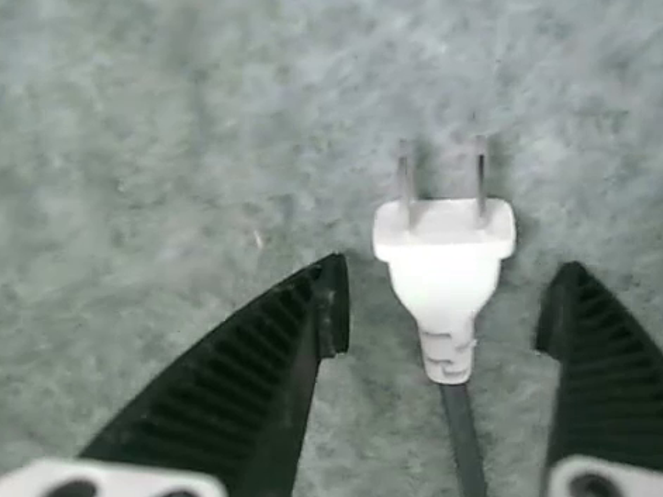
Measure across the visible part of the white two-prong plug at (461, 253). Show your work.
Physical size ≈ 2.4 cm
Edges: (391, 282), (515, 232)
Size in pixels = √((515 - 391)² + (282 - 232)²) = 134 px
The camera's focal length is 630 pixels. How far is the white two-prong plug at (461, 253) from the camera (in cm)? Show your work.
Distance = focal length · physical size / size in pixels = 630 · 2.4 / 134 = 11.3 cm
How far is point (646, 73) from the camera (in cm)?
10.5
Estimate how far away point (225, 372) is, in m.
0.094
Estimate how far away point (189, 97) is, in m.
0.110
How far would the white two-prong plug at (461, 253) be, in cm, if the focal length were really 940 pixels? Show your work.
Distance = focal length · physical size / size in pixels = 940 · 2.4 / 134 = 16.8 cm
